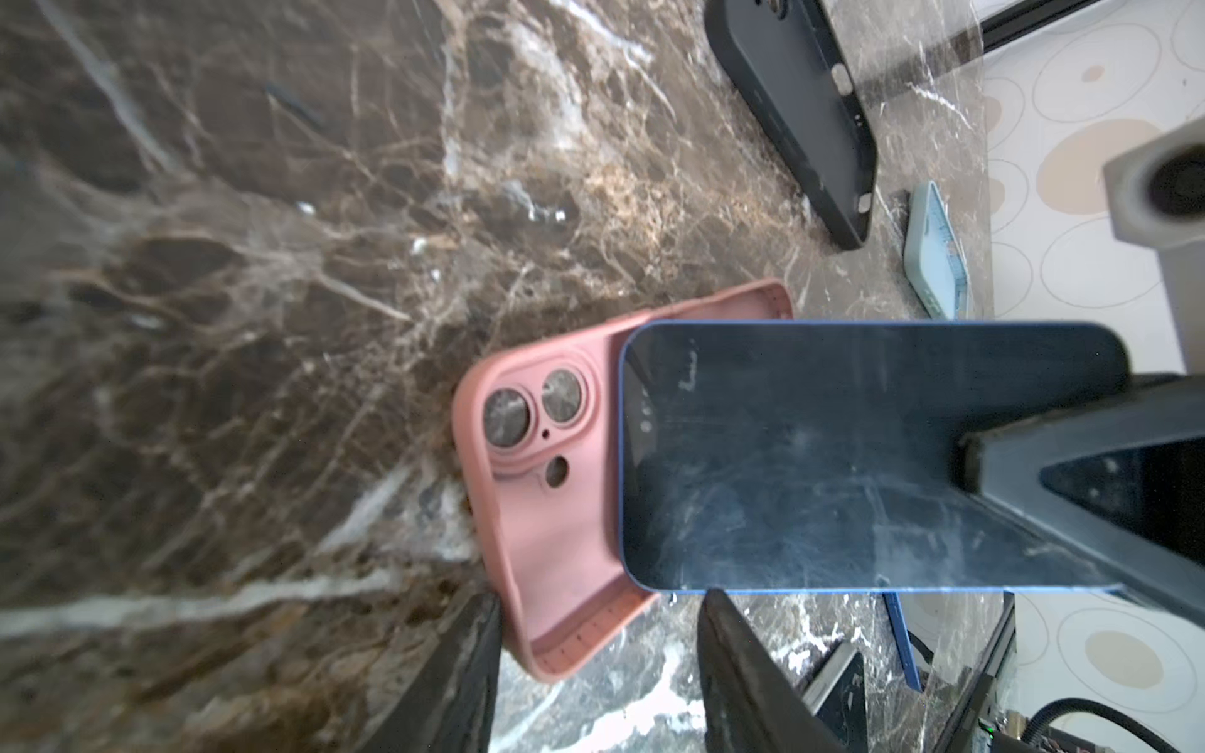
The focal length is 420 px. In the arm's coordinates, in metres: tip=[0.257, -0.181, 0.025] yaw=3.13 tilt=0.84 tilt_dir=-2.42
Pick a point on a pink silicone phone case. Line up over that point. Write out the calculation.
Pink silicone phone case: at (548, 521)
Going straight down, the gripper lands at: (553, 595)
Gap right in the picture: about -0.001 m
Gap up in the picture: about 0.018 m
Picture right, in the arm's axes = (cos(yaw), sin(yaw)) = (cos(3.13), sin(3.13)) = (-1.000, 0.012)
Picture up, in the arm's axes = (-sin(yaw), cos(yaw)) = (-0.012, -1.000)
Move = gap right * picture right + gap up * picture up = -0.001 * (-1.000, 0.012) + 0.018 * (-0.012, -1.000) = (0.001, -0.018) m
New position = tip + move = (0.257, -0.181) + (0.001, -0.018) = (0.258, -0.199) m
Length of the move = sqrt(0.001^2 + (-0.018)^2) = 0.018 m
Lined up already (within 0.02 m)? 0.018 < 0.02, so yes
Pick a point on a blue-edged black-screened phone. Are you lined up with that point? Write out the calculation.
Blue-edged black-screened phone: at (814, 457)
Going straight down, the gripper lands at: (553, 595)
Gap right in the picture: about 0.062 m
Gap up in the picture: about 0.031 m
Picture right, in the arm's axes = (cos(yaw), sin(yaw)) = (cos(3.13), sin(3.13)) = (-1.000, 0.012)
Picture up, in the arm's axes = (-sin(yaw), cos(yaw)) = (-0.012, -1.000)
Move = gap right * picture right + gap up * picture up = 0.062 * (-1.000, 0.012) + 0.031 * (-0.012, -1.000) = (-0.062, -0.030) m
New position = tip + move = (0.257, -0.181) + (-0.062, -0.030) = (0.195, -0.211) m
Length of the move = sqrt((-0.062)^2 + (-0.030)^2) = 0.069 m
Lined up (within 0.02 m)? 0.069 >= 0.02, so no
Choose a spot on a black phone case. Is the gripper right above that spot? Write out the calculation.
Black phone case: at (803, 110)
Going straight down, the gripper lands at: (553, 595)
Gap right in the picture: about 0.143 m
Gap up in the picture: about 0.177 m
Picture right, in the arm's axes = (cos(yaw), sin(yaw)) = (cos(3.13), sin(3.13)) = (-1.000, 0.012)
Picture up, in the arm's axes = (-sin(yaw), cos(yaw)) = (-0.012, -1.000)
Move = gap right * picture right + gap up * picture up = 0.143 * (-1.000, 0.012) + 0.177 * (-0.012, -1.000) = (-0.145, -0.175) m
New position = tip + move = (0.257, -0.181) + (-0.145, -0.175) = (0.112, -0.356) m
Length of the move = sqrt((-0.145)^2 + (-0.175)^2) = 0.227 m
Lined up (within 0.02 m)? 0.227 >= 0.02, so no
